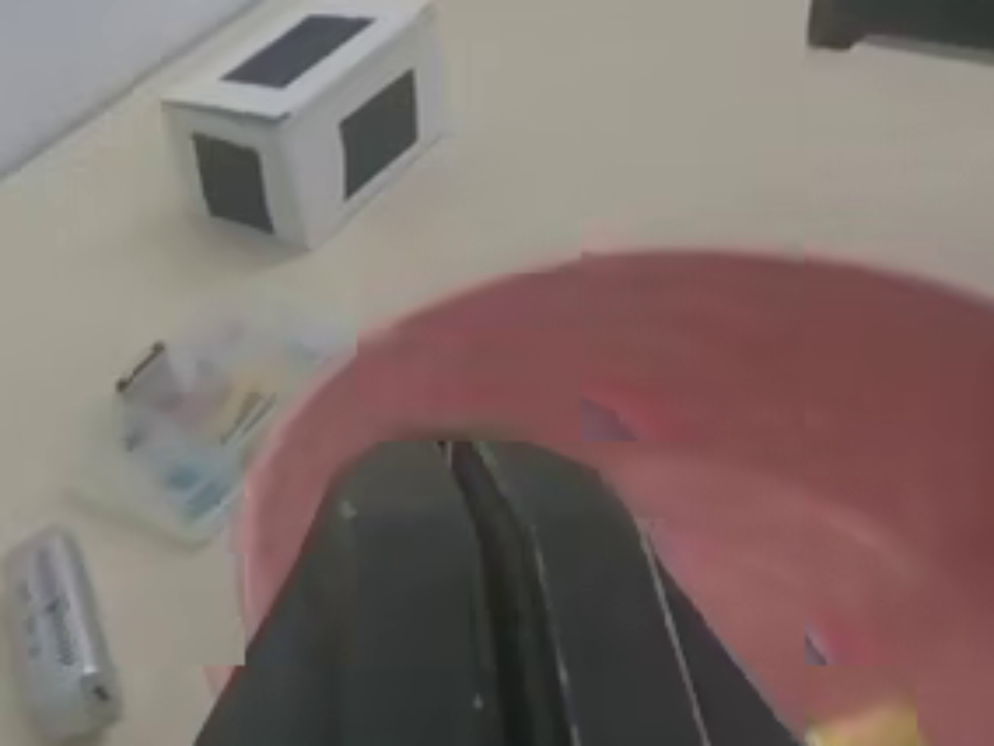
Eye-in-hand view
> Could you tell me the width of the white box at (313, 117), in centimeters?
About 8.6 cm across.
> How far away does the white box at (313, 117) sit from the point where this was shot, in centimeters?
Somewhere near 53.3 cm.
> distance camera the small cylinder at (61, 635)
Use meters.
The camera is 0.384 m from the small cylinder at (61, 635).
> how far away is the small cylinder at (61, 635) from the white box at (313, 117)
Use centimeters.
23.9 cm
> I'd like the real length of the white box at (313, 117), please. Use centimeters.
12.1 cm or so.
